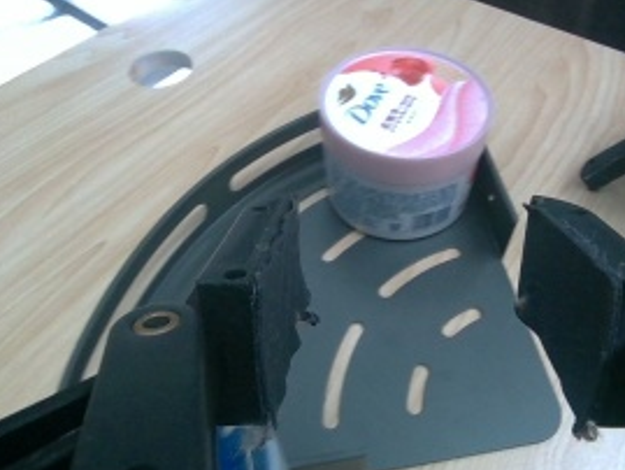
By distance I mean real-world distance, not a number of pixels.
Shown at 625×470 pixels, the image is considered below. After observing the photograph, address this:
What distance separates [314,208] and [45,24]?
1648mm

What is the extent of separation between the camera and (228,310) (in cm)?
7.5

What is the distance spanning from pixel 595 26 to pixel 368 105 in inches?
46.46

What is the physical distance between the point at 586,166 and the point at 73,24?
1693 mm

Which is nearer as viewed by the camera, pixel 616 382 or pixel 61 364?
pixel 616 382

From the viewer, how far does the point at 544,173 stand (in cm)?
33.1

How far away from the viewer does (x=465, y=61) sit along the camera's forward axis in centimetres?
40.9

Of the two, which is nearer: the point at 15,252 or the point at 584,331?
the point at 584,331

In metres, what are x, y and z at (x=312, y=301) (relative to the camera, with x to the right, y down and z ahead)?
(0.001, 0.037, 0.286)

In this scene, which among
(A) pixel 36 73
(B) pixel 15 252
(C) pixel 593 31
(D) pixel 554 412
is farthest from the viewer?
(C) pixel 593 31

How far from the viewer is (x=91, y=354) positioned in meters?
0.244

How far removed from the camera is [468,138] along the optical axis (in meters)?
0.252

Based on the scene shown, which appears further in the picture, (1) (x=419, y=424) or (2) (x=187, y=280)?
(2) (x=187, y=280)

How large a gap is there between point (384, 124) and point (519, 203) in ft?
0.385

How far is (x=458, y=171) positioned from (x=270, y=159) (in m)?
0.136

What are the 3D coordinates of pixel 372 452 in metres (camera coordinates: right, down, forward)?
(0.029, 0.100, 0.234)

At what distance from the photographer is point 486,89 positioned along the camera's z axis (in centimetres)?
27.5

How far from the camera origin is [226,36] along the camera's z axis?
445 mm

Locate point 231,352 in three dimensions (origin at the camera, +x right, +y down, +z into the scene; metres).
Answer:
(-0.012, 0.017, 0.077)

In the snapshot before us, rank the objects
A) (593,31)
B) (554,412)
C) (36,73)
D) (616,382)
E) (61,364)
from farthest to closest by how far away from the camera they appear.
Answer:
(593,31) → (36,73) → (61,364) → (554,412) → (616,382)

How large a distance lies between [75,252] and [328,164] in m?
0.159

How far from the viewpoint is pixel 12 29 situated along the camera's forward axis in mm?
1601

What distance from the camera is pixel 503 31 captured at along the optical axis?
0.433 metres
